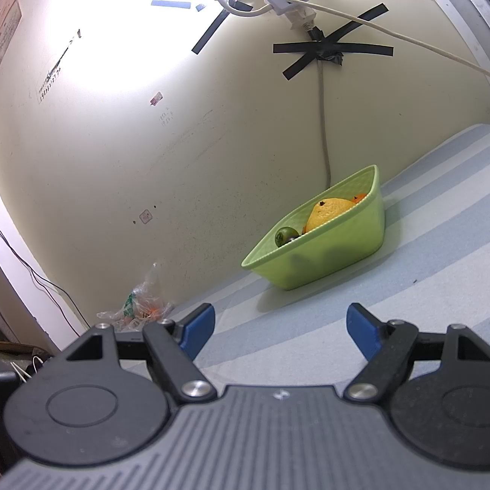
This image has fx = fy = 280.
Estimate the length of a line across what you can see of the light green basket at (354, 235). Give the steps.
True size ≈ 15.1 cm
Edges: (258, 274), (382, 202)
Apparent size = √((382 − 258)² + (274 − 202)²) = 143 px
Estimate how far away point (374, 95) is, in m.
0.418
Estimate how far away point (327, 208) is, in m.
0.273
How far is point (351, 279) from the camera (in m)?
0.251
